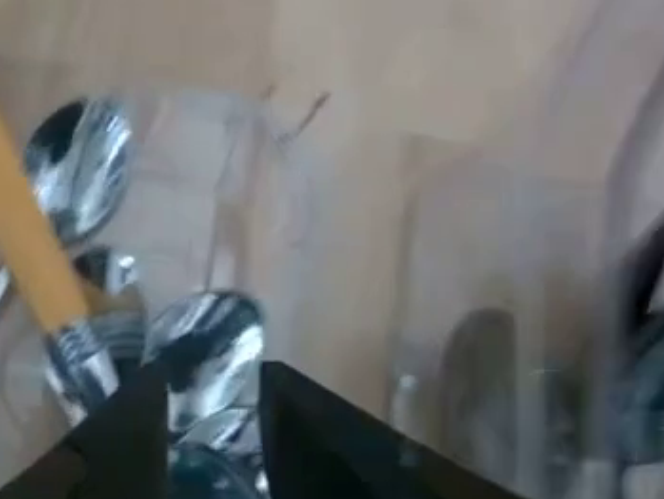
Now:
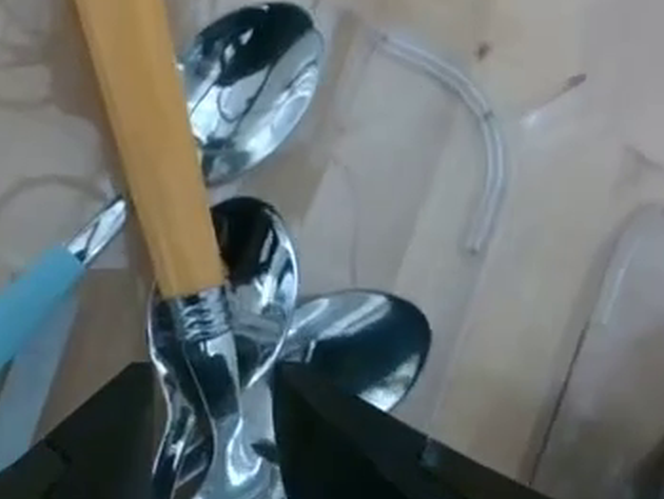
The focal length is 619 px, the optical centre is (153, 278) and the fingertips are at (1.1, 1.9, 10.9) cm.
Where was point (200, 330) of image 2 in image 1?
[78, 351]
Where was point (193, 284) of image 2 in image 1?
[63, 318]
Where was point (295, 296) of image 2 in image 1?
[150, 309]
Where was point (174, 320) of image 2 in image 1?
[57, 348]
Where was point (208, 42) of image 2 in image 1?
[39, 142]
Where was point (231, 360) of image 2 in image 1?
[108, 368]
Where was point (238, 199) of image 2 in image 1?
[92, 249]
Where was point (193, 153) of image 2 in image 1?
[45, 224]
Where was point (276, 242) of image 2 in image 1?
[125, 274]
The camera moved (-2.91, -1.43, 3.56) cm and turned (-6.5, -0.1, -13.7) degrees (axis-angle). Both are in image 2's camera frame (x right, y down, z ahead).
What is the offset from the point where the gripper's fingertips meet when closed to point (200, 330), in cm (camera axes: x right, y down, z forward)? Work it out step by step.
Match in image 1: (78, 351)
Lens distortion: small
Corrected for the turn = (78, 351) rotated by (6.5, 0.1, 13.7) degrees = (73, 262)
Parallax in x = 73 − 200 = -127 px
Pixels from centre = 73 − 153 = -80 px
Depth = (focal length × move right − pixels from centre × move ahead) ÷ parallax = (619 × (-2.91) − (-80) × 3.56) ÷ (-127) = (-1801.29 − (-284.8)) ÷ (-127) = -1516.49 ÷ (-127) = 11.9 cm
Right of the camera = (x − centre x) × depth ÷ focal length = (200 − 153) × 11.9 ÷ 619 = 0.9 cm
Down from the camera = (y − centre y) × depth ÷ focal length = (330 − 278) × 11.9 ÷ 619 = 1.0 cm
Offset = (right, down, depth) − fingertips = (0.9, 1.0, 11.9) − (1.1, 1.9, 10.9) = (-0.2, -0.9, 1.0) cm
Between the fingers? maybe
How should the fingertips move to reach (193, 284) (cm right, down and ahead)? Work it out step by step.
Match in image 1: (63, 318)
Lens distortion: small
Corrected for the turn = (63, 318) rotated by (6.5, 0.1, 13.7) degrees = (65, 226)
Parallax in x = 65 − 193 = -128 px
Pixels from centre = 65 − 153 = -88 px
Depth = (focal length × move right − pixels from centre × move ahead) ÷ parallax = (619 × (-2.91) − (-88) × 3.56) ÷ (-128) = (-1801.29 − (-313.28)) ÷ (-128) = -1488.01 ÷ (-128) = 11.6 cm
Right of the camera = (x − centre x) × depth ÷ focal length = (193 − 153) × 11.6 ÷ 619 = 0.7 cm
Down from the camera = (y − centre y) × depth ÷ focal length = (284 − 278) × 11.6 ÷ 619 = 0.1 cm
Offset = (right, down, depth) − fingertips = (0.7, 0.1, 11.6) − (1.1, 1.9, 10.9) = (-0.4, -1.8, 0.7) cm
Between the fingers? maybe
